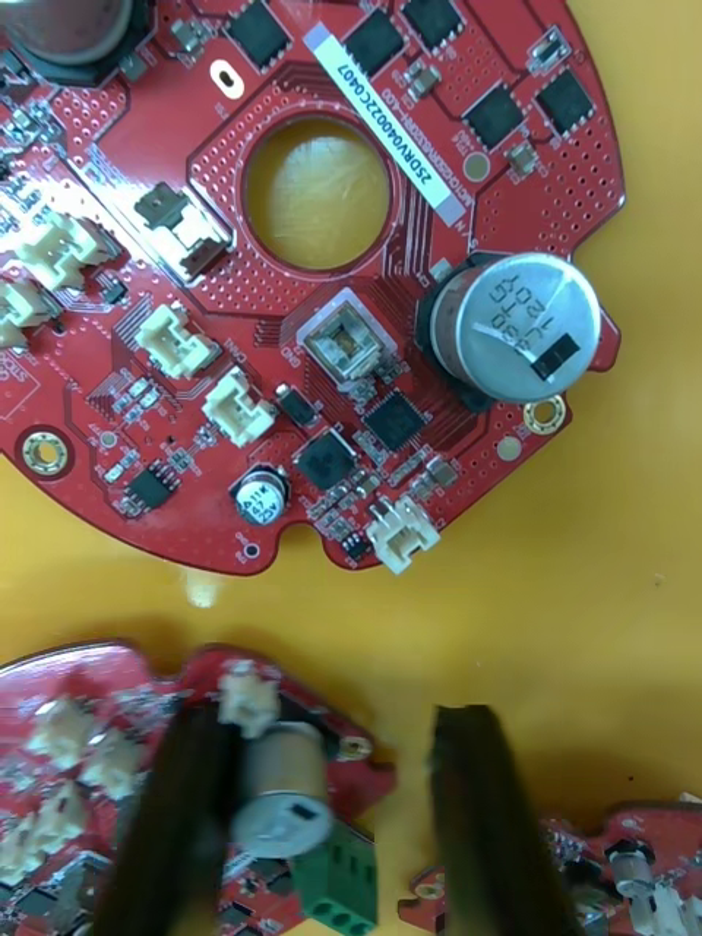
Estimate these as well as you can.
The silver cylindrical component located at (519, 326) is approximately 0.019 meters in width.
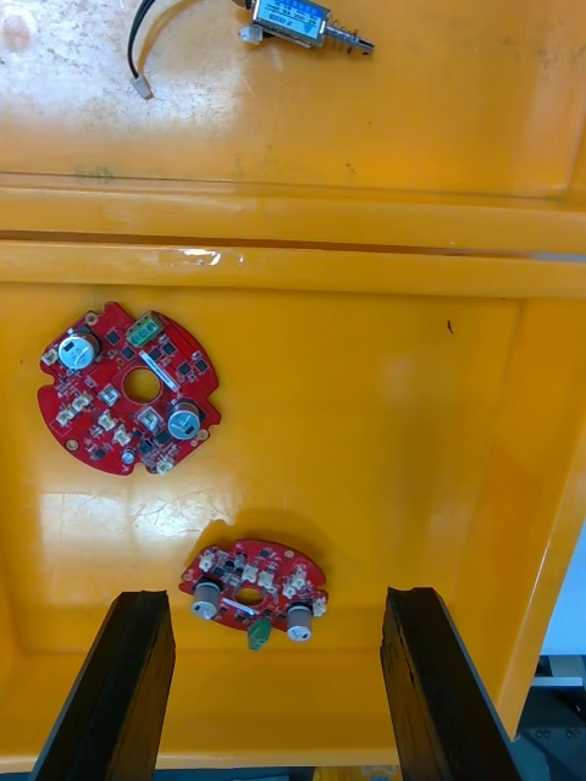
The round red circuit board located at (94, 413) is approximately 0.091 meters in width.
